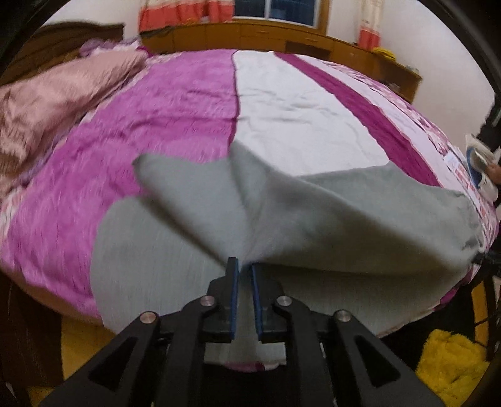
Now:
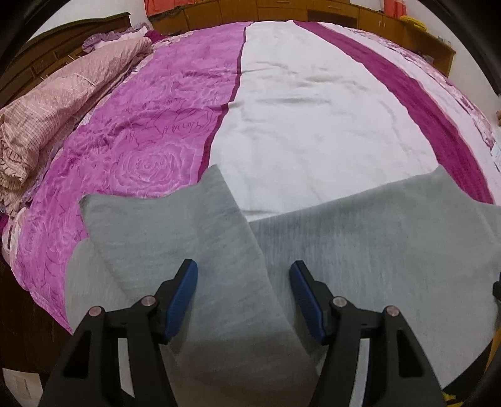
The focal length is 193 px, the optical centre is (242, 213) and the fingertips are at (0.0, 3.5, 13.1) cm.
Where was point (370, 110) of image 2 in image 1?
[340, 129]
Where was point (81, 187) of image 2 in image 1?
[104, 166]
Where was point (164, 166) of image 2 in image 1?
[195, 153]
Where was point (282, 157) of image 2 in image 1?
[284, 154]
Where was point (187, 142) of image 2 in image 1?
[210, 139]
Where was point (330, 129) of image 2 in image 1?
[313, 140]
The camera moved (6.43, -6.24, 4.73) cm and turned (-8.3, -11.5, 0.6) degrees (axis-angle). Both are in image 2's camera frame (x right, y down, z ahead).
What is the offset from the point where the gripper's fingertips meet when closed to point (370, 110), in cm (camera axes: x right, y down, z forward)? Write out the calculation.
In image 1: (340, 129)
Lens distortion: too large to triangulate
Estimated depth ≈ 19.1 cm
Right of the camera ≈ 17.4 cm
Down from the camera ≈ -14.0 cm
From the fingertips = (right, down, depth) - fingertips = (17.4, -14.0, 19.1) - (0.0, 3.5, 13.1) = (17.4, -17.5, 6.0) cm
Would the fingertips close on that exact spot? no
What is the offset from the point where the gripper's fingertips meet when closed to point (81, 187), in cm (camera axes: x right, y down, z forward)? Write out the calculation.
In image 1: (104, 166)
Lens distortion: too large to triangulate
Estimated depth ≈ 19.1 cm
Right of the camera ≈ -21.7 cm
Down from the camera ≈ -3.5 cm
From the fingertips = (right, down, depth) - fingertips = (-21.7, -3.5, 19.1) - (0.0, 3.5, 13.1) = (-21.7, -7.0, 6.0) cm
Would the fingertips close on that exact spot? no
